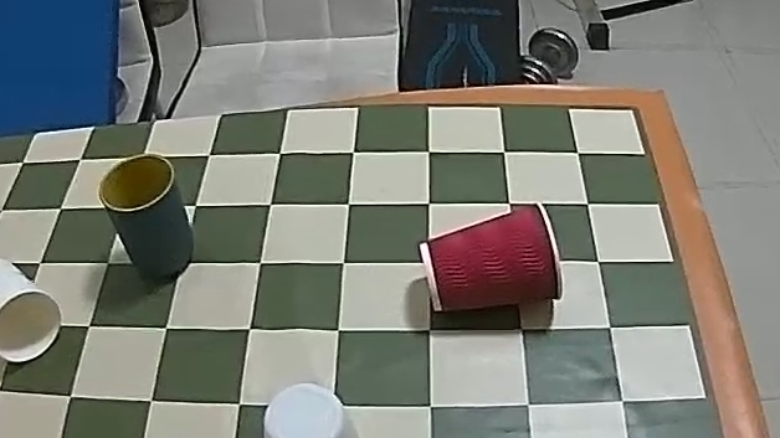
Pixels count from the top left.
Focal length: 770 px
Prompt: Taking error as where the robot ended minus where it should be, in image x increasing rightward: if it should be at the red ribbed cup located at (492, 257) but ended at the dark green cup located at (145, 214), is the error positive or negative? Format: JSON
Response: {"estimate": "negative"}

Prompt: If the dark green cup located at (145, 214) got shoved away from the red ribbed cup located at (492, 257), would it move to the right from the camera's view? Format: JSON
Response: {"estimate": "no"}

